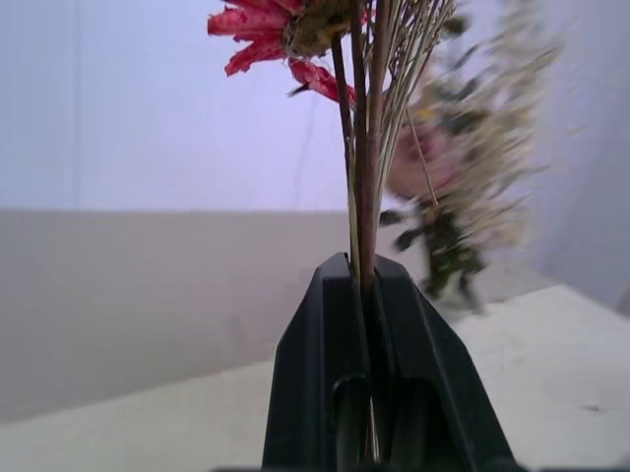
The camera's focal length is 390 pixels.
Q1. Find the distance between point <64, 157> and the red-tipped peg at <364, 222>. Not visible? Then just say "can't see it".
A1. can't see it

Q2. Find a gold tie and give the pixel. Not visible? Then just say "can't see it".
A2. can't see it

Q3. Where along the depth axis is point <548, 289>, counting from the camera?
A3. 79.9 cm

